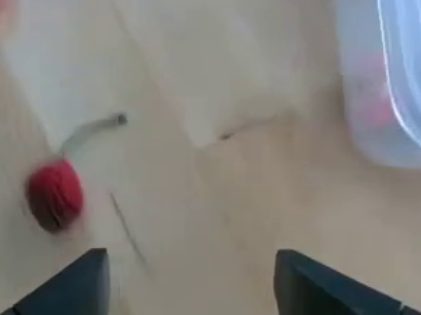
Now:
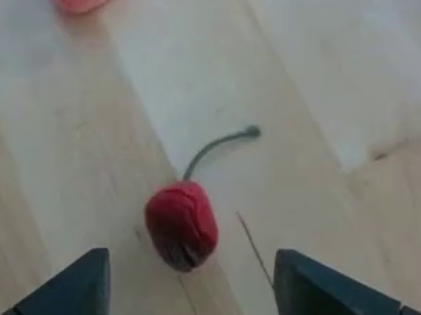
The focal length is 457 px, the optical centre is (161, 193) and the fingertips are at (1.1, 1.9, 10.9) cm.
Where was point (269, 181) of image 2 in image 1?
[132, 158]
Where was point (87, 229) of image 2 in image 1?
out of view
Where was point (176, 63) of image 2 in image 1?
[55, 60]
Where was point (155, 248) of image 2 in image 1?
[33, 216]
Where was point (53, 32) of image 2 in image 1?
out of view
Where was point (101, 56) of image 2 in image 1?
out of view
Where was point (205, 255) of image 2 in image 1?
[71, 219]
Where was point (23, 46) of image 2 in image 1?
out of view
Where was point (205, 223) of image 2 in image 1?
[72, 193]
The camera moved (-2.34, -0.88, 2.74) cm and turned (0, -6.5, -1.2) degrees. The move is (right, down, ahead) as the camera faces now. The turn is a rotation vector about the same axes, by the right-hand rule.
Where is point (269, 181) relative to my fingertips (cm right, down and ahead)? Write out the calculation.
Same point in image 1: (132, 158)
Lens distortion: small
With the camera's turn undone = (132, 158) rotated by (0, 6.5, 1.2) degrees = (185, 158)
Disparity in x = 185 - 269 = -84 px
Pixels from centre = 185 - 161 = 24 px
Depth = (focal length · move right - pixels from centre · move ahead) / disparity = (457 · (-2.34) - 24 · 2.74) / (-84) = (-1069.38 - 65.76) / (-84) = -1135.14 / (-84) = 13.5 cm
Right of the camera = (x - centre x) · depth / focal length = (269 - 161) · 13.5 / 457 = 3.2 cm
Down from the camera = (y - centre y) · depth / focal length = (181 - 193) · 13.5 / 457 = -0.4 cm
Offset = (right, down, depth) - fingertips = (3.2, -0.4, 13.5) - (1.1, 1.9, 10.9) = (2.1, -2.3, 2.6) cm
Would closing now pinch that exact spot? no
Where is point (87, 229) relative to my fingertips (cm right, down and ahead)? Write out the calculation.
Same point in image 1: out of view, so can't triangulate
Depth by eye ≈ 13.3 cm
Right of the camera = (x - centre x) · depth / focal length = (87 - 161) · 13.3 / 457 = -2.2 cm
Down from the camera = (y - centre y) · depth / focal length = (229 - 193) · 13.3 / 457 = 1.0 cm
Offset = (right, down, depth) - fingertips = (-2.2, 1.0, 13.3) - (1.1, 1.9, 10.9) = (-3.3, -0.9, 2.4) cm
Would closing now pinch that exact spot? no
